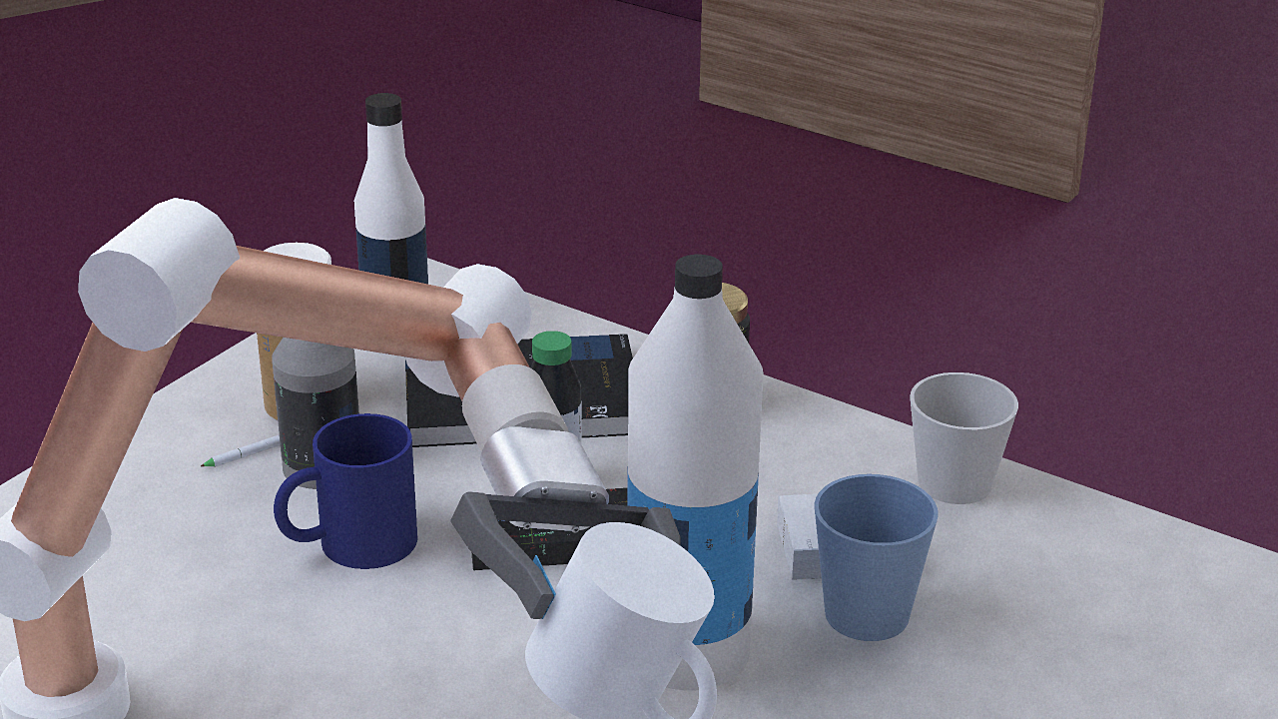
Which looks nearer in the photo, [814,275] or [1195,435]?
[1195,435]

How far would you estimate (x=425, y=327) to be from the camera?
1.284 m

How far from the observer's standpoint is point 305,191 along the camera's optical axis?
3.461 metres

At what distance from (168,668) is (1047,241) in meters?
2.198

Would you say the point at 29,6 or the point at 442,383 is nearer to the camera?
the point at 442,383

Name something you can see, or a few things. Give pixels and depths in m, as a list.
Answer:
- cup (958,450): 1.563 m

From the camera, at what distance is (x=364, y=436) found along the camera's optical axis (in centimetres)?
154.2

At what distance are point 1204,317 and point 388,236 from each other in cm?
176.8

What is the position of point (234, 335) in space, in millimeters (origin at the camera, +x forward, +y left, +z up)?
(3044, 609, 37)

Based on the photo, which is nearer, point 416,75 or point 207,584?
point 207,584

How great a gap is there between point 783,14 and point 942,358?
88.0 cm

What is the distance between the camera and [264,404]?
5.577 feet

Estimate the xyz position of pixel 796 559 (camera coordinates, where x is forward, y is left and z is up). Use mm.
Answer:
(1503, -117, -149)

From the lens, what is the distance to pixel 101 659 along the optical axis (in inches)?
54.02

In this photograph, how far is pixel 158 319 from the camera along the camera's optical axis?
3.692ft

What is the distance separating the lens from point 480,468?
163.5 cm

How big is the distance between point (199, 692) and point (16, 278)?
6.392 feet

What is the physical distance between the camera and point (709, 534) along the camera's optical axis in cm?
133.7
